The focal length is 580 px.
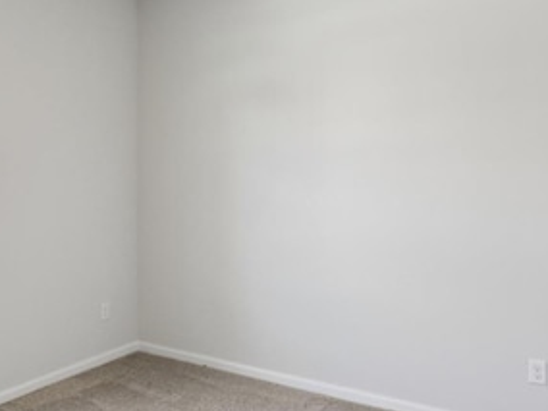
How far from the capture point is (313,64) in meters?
3.59

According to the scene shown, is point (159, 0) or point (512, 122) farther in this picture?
point (159, 0)

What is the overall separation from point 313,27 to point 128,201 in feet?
5.95

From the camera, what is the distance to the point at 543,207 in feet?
10.1

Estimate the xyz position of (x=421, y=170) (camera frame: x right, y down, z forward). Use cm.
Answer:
(79, -20, 332)

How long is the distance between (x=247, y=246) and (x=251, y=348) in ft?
2.20

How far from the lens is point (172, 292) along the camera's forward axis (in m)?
4.20

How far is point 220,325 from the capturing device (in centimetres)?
402

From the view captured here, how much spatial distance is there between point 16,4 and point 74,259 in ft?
5.37

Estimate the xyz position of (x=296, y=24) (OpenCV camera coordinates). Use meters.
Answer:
(0.12, -1.14, 3.63)

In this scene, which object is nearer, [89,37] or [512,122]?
[512,122]

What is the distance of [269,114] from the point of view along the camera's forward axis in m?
3.77

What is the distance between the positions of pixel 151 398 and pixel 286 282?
108cm

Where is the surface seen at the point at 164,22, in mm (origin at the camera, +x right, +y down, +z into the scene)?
(-801, -1337, 4116)

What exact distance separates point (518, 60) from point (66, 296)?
9.65ft

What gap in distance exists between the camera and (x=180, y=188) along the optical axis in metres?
4.13

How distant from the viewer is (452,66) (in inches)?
127

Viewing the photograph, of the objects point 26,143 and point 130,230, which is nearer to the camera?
point 26,143

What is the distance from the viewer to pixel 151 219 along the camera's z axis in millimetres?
4260

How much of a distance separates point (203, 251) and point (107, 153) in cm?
97

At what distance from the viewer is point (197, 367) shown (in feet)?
13.2
